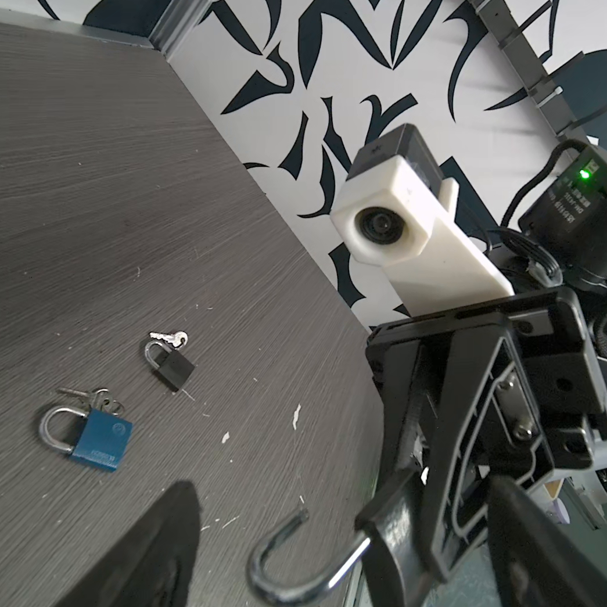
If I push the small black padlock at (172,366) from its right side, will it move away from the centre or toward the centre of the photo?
Away from the centre.
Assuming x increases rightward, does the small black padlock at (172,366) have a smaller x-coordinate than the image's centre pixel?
Yes.
